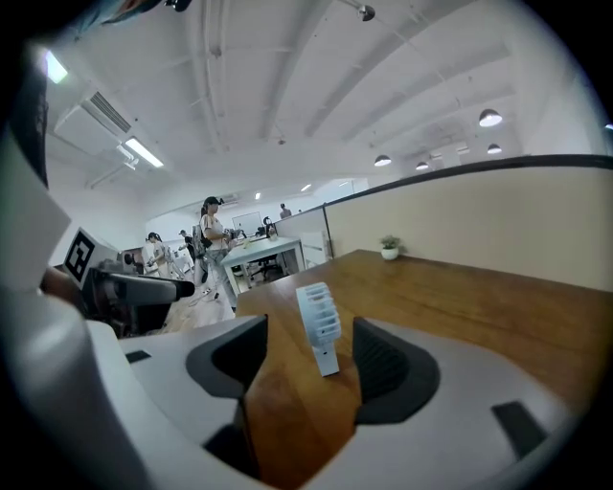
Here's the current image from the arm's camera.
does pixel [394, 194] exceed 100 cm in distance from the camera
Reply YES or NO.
NO.
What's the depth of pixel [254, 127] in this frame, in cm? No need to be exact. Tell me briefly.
From where the picture was taken, pixel [254, 127] is about 285 cm away.
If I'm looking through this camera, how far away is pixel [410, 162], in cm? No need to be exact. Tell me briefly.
In camera coordinates, pixel [410, 162] has a depth of 479 cm.
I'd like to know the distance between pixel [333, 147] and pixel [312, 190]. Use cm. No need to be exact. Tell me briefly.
The estimated distance from pixel [312, 190] to pixel [333, 147] is 173 cm.
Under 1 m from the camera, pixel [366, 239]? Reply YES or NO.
YES.
